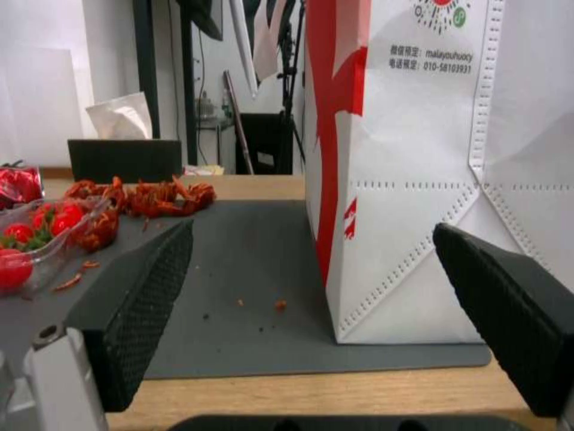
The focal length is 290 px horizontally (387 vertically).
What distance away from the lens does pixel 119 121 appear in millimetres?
683

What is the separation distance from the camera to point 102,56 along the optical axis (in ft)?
2.526

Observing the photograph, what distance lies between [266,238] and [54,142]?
65.8 centimetres

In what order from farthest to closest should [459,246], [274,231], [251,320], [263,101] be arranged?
[263,101]
[274,231]
[251,320]
[459,246]

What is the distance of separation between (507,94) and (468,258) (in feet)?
0.401

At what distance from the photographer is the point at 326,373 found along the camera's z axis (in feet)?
0.659

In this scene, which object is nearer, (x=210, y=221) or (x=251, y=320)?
(x=251, y=320)

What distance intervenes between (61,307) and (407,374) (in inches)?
11.93

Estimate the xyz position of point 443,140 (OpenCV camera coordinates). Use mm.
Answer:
(94, -35, 181)

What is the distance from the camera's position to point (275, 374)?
20.2 centimetres

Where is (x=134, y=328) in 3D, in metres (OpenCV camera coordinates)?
(-0.044, 0.023, 0.081)

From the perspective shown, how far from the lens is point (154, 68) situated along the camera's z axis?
34.60 inches

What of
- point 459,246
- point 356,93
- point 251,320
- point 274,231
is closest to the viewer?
point 459,246

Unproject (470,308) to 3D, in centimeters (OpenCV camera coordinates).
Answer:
(6.1, 2.4, 10.0)

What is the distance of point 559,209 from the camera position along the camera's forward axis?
186 mm

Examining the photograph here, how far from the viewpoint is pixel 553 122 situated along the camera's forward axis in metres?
0.176

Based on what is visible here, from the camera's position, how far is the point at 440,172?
0.185 meters

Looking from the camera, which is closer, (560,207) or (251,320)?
(560,207)

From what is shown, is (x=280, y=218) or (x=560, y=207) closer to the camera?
(x=560, y=207)

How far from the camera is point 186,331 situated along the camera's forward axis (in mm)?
241

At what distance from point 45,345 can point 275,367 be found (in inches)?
6.23

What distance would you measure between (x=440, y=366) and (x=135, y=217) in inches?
17.33

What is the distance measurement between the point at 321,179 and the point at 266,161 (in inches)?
96.67
